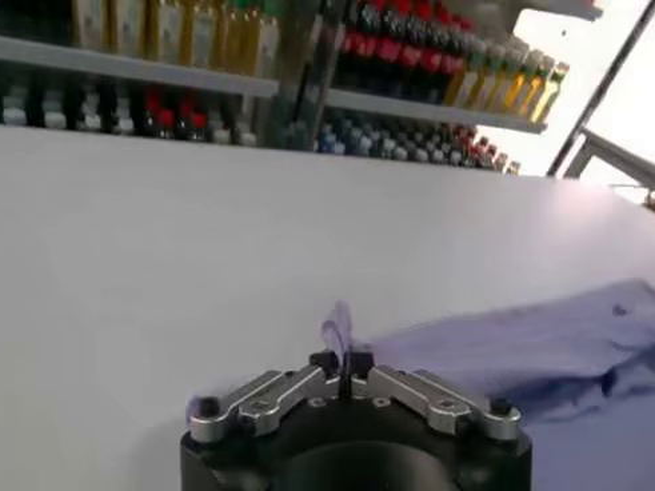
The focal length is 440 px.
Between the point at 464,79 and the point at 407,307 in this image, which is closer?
the point at 407,307

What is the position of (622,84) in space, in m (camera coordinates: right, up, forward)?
(1.610, 0.878, 2.452)

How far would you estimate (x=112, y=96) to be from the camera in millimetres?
1074

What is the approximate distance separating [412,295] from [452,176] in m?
0.332

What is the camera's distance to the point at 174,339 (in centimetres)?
29.1

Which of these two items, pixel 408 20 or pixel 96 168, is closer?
pixel 96 168

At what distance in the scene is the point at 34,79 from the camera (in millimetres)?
1011

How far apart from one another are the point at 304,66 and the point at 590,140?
0.945 meters

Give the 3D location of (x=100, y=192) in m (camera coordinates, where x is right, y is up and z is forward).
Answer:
(-0.208, 0.048, 0.395)

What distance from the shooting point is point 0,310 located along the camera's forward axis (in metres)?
0.268

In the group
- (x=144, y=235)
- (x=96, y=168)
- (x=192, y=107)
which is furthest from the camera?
(x=192, y=107)

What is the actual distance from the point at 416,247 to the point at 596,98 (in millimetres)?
1268

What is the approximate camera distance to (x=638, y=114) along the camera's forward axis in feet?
8.523

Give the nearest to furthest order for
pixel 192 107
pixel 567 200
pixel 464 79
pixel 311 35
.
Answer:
pixel 567 200
pixel 311 35
pixel 192 107
pixel 464 79

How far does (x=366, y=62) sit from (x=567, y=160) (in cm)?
87.4

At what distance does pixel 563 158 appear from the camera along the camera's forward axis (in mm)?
1501

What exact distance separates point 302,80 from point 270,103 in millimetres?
158

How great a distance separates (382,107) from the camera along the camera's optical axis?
1197mm

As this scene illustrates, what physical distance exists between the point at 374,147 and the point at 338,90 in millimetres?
252

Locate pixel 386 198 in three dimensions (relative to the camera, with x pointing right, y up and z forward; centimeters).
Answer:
(7.3, 6.0, 55.9)

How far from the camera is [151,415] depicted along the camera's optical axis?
24.4 cm

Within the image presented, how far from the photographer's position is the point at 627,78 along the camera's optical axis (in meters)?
2.438
